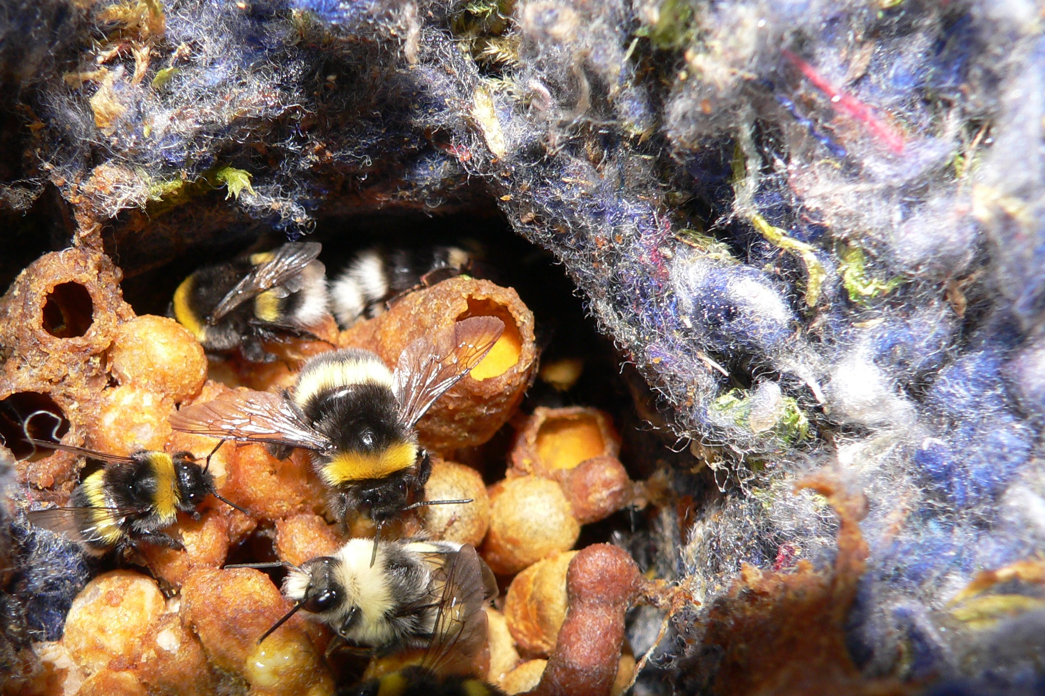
which is nearer, the point at 921,329 or the bumblebee at 355,416
Answer in JSON.
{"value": "point at 921,329"}
What depth does the camera see the point at 936,562 at (m)? Answer in JSON.
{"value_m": 0.065}
What depth does the camera see the point at 780,39 at (m)? Answer in JSON.
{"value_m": 0.065}
Depth to the point at 1005,365, please. I need it in m. Answer in JSON.
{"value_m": 0.065}
Measure how far the bumblebee at 355,416 and the point at 921,329 are from each other. I need it in m. Answer in JSON.
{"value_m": 0.050}
Next, the distance between the point at 780,39 and the point at 1005,365. I need it in m. Answer in JSON.
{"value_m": 0.029}
